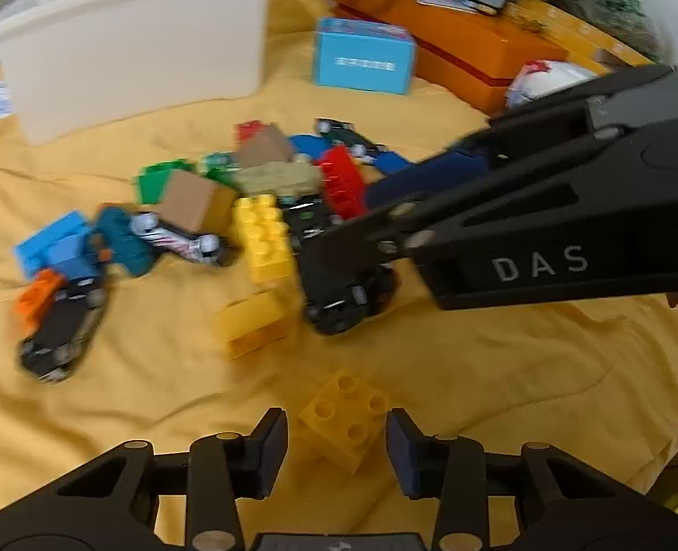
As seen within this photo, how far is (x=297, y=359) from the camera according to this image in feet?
0.65

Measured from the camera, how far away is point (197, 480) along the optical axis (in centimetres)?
7.6

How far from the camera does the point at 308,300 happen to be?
0.21m

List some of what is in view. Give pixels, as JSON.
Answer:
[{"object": "small yellow brick", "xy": [345, 419]}]

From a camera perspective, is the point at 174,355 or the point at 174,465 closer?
the point at 174,465

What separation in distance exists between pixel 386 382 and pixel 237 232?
0.400 ft

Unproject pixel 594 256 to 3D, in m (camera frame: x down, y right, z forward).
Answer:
(-0.005, 0.054, 0.077)

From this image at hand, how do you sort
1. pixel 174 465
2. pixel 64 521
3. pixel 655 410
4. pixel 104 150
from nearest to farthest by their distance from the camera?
1. pixel 64 521
2. pixel 174 465
3. pixel 655 410
4. pixel 104 150

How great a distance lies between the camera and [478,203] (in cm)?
11.2

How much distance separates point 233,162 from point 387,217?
0.543 feet

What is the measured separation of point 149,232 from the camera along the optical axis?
0.715 ft

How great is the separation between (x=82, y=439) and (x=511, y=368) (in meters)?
0.21

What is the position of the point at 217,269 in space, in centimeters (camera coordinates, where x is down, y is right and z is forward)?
(-0.4, -6.7, 22.7)

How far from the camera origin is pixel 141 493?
71 millimetres

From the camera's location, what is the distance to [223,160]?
0.27 m

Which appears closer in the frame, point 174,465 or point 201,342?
point 174,465

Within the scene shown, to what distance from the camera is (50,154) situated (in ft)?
0.96

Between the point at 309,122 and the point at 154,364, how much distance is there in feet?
0.80
